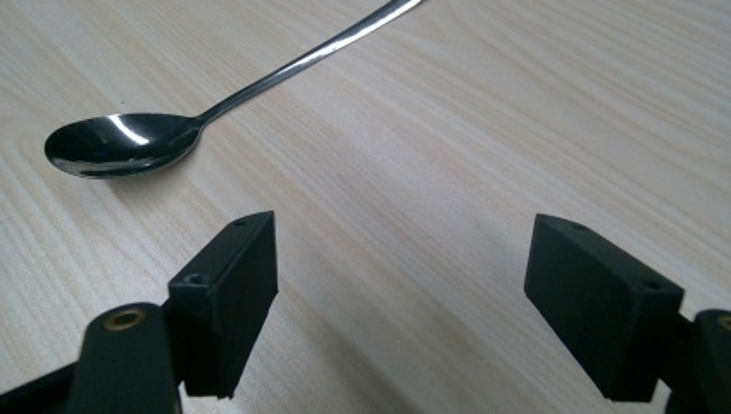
the spot at (512, 332) camera distance (m) = 0.126
depth order the spot at (562, 316) vs the spot at (271, 50) - farther = spot at (271, 50)
line length the spot at (562, 316) to the spot at (271, 50) (m) = 0.163
sensor-to-spot at (128, 290) distance (m) = 0.131
the spot at (702, 273) camera distance (m) = 0.134
point-to-point distance the spot at (702, 273)–the spot at (343, 356) (m) = 0.132
measured distance the spot at (512, 332) to the spot at (650, 235) (m) = 0.068
